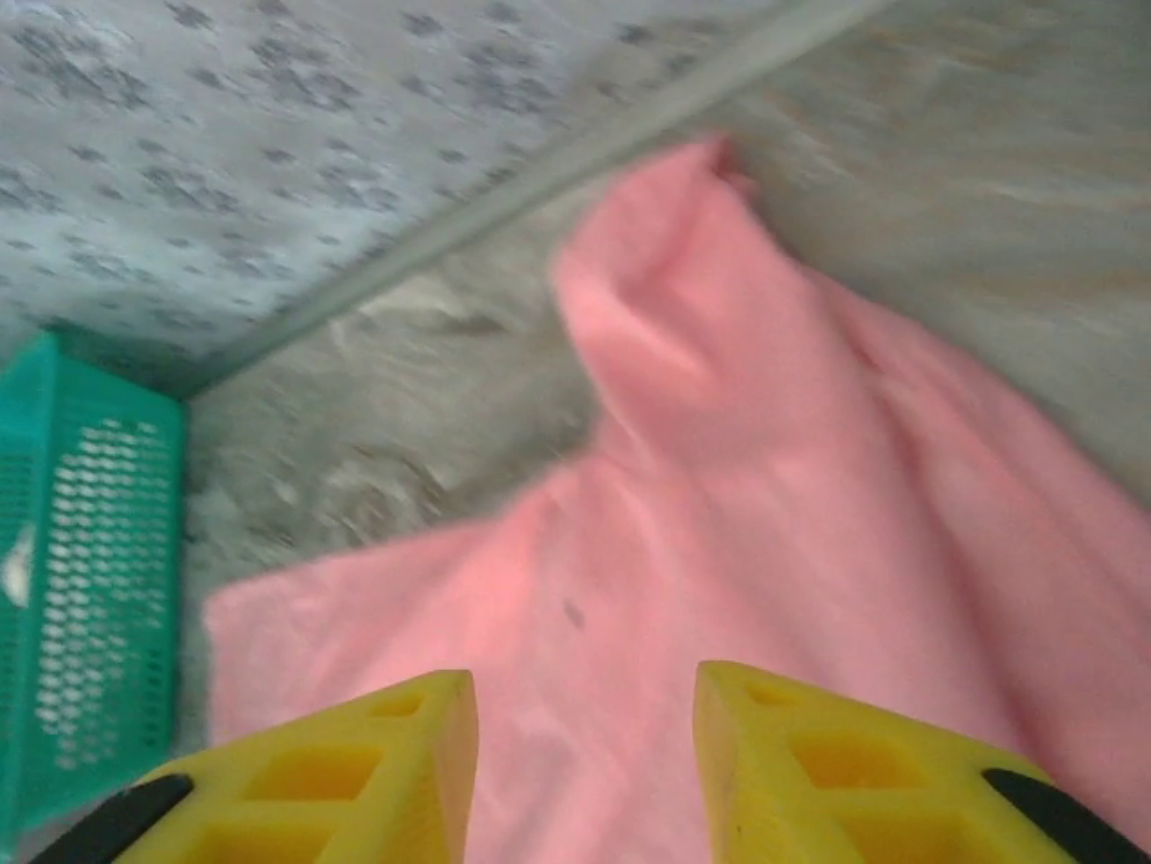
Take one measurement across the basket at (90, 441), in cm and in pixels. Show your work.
True size: about 29.6 cm
Edges: (92, 368), (92, 798)
Size in pixels = 798 - 368 = 430 px
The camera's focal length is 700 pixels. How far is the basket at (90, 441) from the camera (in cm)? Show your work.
Distance from the camera = focal length * true size / size in pixels = 700 * 29.6 / 430 = 48.2 cm
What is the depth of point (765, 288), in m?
0.245
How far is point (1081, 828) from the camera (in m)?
0.055
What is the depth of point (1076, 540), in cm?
18.8
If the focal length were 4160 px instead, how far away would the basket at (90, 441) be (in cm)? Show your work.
Distance from the camera = focal length * true size / size in pixels = 4160 * 29.6 / 430 = 286.4 cm
